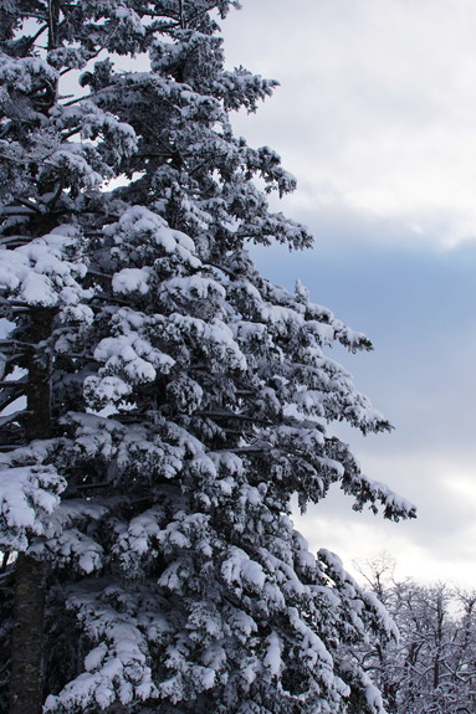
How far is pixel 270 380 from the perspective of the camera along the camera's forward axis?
994 cm

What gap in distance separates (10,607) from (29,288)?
169 inches

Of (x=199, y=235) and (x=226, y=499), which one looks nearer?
(x=226, y=499)

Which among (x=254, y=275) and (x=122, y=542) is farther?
(x=254, y=275)

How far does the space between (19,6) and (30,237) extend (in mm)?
3542

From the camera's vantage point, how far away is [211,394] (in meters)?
9.42

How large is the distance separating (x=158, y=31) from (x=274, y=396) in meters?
5.92

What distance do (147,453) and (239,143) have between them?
496 centimetres

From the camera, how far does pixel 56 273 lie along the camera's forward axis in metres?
7.87

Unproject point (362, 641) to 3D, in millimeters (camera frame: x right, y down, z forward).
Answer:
(1541, 3524, 9324)

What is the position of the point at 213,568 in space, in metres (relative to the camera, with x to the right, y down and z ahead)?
(-0.25, 2.21, 8.01)

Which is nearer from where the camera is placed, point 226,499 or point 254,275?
point 226,499

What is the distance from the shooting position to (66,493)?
9574 mm

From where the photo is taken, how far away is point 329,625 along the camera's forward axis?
29.3 ft

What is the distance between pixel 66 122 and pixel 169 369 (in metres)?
3.44

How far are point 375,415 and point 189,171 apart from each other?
420 cm

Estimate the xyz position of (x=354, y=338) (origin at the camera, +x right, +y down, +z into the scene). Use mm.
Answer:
(1587, -250, 10321)

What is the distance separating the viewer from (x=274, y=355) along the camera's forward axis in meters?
9.86

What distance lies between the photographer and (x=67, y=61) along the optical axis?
10.2m

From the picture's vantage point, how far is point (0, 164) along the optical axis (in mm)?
8385

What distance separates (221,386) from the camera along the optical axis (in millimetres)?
9551
